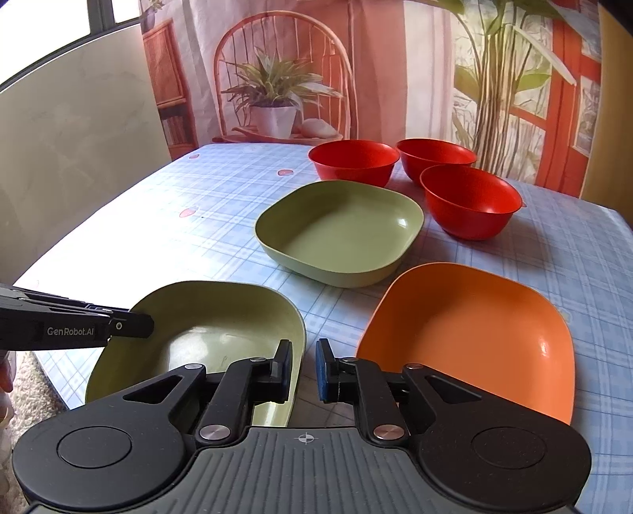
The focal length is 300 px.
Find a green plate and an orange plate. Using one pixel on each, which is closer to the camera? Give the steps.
Green plate: at (337, 233), depth ≈ 31.0 cm
Orange plate: at (480, 327), depth ≈ 19.9 cm
Compare the depths: 19.9 < 31.0
Closer to the camera: orange plate
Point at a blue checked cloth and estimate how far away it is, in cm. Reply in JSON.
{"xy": [183, 223], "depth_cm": 36.9}
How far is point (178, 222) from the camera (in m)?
0.375
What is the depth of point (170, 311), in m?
0.197
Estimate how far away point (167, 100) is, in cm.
80.8
